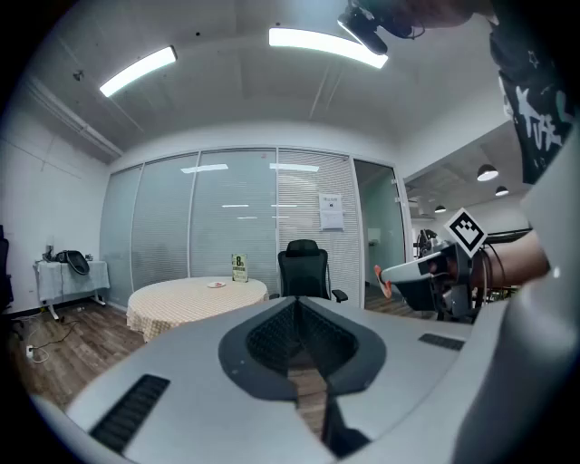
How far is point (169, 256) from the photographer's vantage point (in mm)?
1373

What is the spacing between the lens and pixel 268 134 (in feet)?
5.68

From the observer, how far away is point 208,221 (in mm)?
1512

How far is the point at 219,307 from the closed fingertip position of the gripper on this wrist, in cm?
73.9

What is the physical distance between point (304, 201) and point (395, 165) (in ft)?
6.47

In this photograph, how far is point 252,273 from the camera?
151.6cm

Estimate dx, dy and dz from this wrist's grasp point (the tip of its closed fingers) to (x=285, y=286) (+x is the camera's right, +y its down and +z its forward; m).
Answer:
(-0.063, 0.518, 1.229)

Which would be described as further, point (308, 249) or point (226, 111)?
point (226, 111)

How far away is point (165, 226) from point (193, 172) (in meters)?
0.81

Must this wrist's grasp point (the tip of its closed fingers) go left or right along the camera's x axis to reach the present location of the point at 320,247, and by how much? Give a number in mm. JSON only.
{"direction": "right", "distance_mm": 351}

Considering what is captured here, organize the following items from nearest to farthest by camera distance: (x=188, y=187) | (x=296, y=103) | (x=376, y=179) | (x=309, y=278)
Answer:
1. (x=309, y=278)
2. (x=188, y=187)
3. (x=296, y=103)
4. (x=376, y=179)

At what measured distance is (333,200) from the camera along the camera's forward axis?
5.729 ft

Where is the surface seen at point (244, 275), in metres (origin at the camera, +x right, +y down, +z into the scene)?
(-0.418, 0.400, 1.148)

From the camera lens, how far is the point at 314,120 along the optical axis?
1876mm

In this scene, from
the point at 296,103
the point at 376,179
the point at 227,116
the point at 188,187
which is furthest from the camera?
the point at 376,179

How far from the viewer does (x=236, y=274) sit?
3.885ft

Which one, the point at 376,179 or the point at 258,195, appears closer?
the point at 258,195

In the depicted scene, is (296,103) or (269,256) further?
(296,103)

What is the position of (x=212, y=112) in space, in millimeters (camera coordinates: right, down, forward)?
(-1314, -1979, 1663)

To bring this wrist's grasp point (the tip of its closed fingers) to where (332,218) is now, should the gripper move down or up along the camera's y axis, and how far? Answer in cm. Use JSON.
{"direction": "up", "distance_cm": 21.1}

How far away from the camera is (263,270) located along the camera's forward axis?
153.6 centimetres

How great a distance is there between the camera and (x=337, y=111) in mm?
1988

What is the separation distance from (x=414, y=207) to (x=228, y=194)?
3208 mm

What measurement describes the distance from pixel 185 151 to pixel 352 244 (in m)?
2.70

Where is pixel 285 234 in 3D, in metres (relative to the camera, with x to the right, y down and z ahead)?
(-0.064, 0.038, 1.621)

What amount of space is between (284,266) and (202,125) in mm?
2450

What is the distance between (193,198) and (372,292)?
11.146 ft
